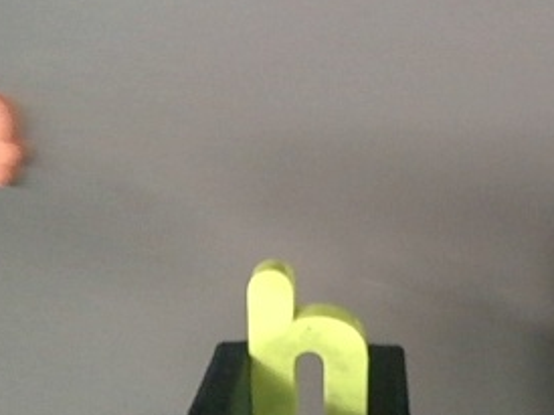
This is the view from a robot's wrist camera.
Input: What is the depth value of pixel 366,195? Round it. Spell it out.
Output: Twenty-five centimetres.
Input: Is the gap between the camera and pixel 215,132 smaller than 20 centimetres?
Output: No.
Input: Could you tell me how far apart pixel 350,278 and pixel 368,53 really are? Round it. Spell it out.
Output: Seven centimetres.
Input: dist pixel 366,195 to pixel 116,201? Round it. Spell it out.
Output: Eight centimetres.
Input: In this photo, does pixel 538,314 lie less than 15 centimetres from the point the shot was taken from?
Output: No.
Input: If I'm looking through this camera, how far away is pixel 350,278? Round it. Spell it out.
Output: Twenty-six centimetres.
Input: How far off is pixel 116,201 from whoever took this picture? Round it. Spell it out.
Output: Twenty-seven centimetres.
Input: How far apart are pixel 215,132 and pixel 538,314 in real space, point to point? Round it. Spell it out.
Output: Twelve centimetres.
